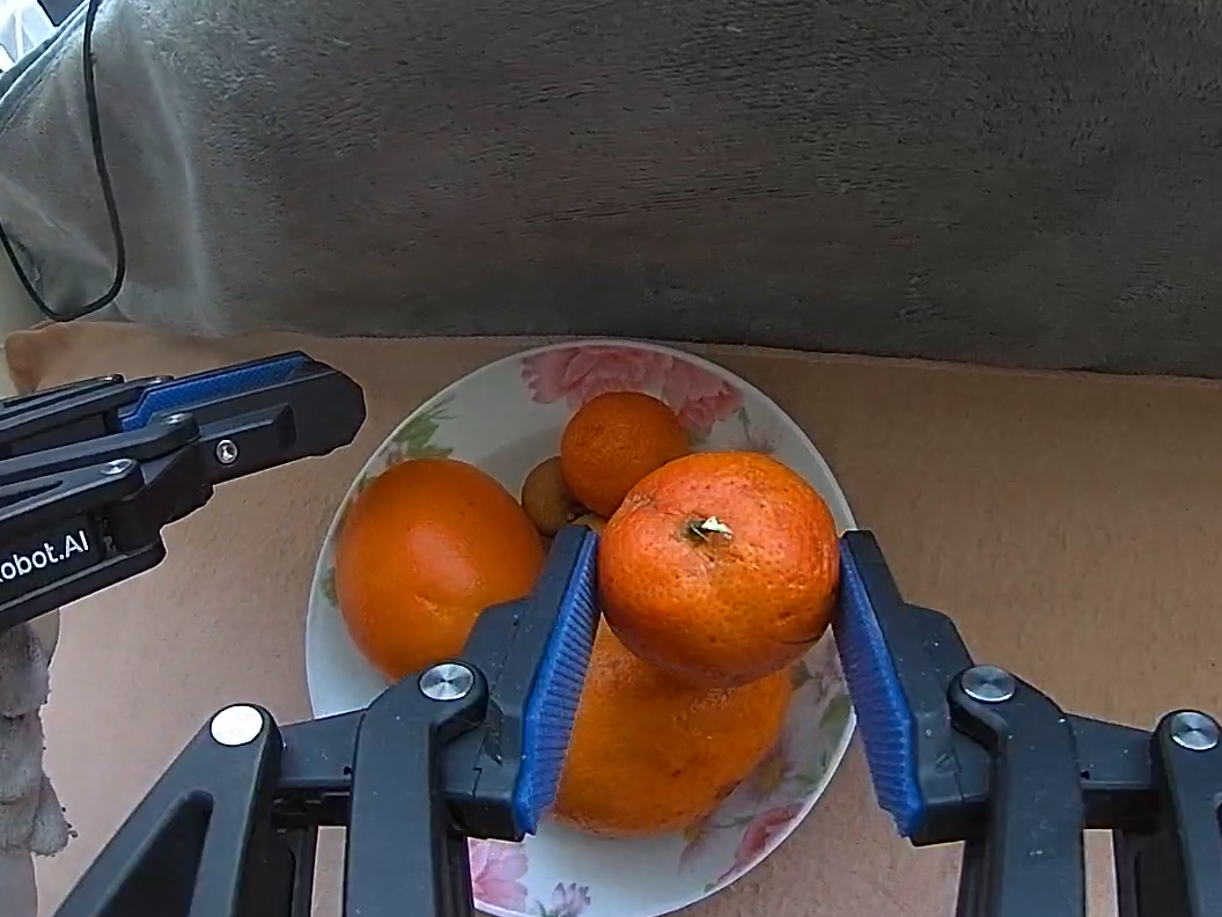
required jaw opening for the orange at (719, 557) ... 3.8 cm
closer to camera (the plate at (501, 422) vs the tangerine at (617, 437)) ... The tangerine
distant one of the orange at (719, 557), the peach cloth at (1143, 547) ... The peach cloth
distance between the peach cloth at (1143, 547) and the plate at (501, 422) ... 21.0 cm
